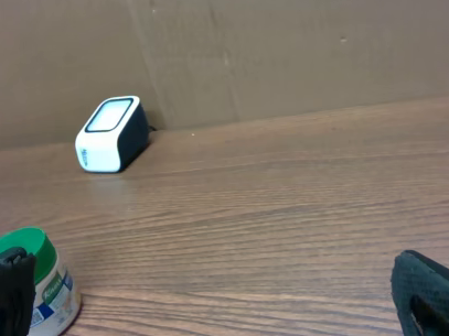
Cropping away the lower part of the picture bit by bit, which of the jar located at (x=56, y=299) or the green lid located at (x=28, y=237) is the last to remain?
the green lid
From the camera's perspective, should a hand pushing the green lid located at (x=28, y=237) sideways away from the gripper start on its right or left side?
right
If you kept only the pixel columns with index above width / 2, would the jar located at (x=56, y=299) still be visible?
no
If this photo were cropped to just its right half, would most of the jar located at (x=56, y=299) survive the crop?
no
